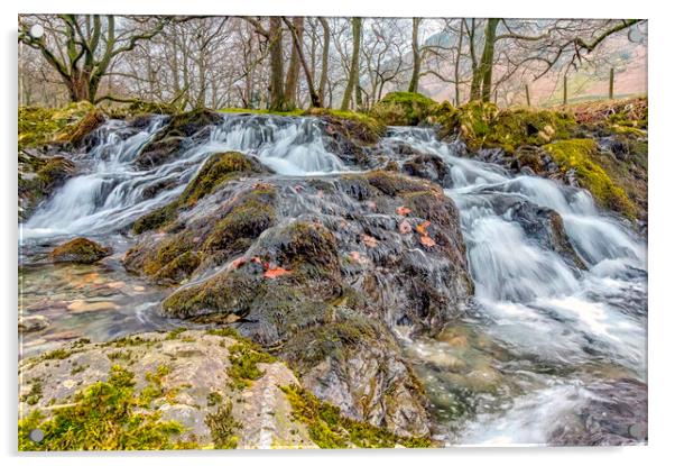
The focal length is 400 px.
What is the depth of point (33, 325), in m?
2.348
